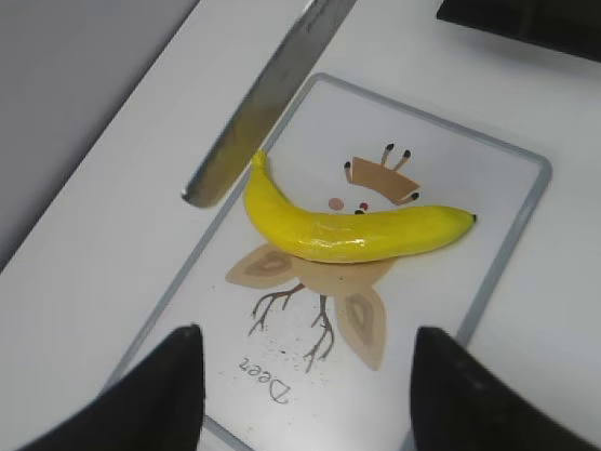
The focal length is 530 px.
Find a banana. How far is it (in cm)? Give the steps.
Position in the image: (314, 236)
Edges: (245, 193), (434, 249)
Apparent span = sqrt((434 - 245)^2 + (249 - 193)^2) = 197 px
Actual span: about 15.5 cm
Distance = focal length * actual span / apparent span = 530 * 15.5 / 197 = 41.7 cm
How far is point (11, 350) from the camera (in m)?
0.464
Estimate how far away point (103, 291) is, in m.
0.465
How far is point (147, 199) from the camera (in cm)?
48.9
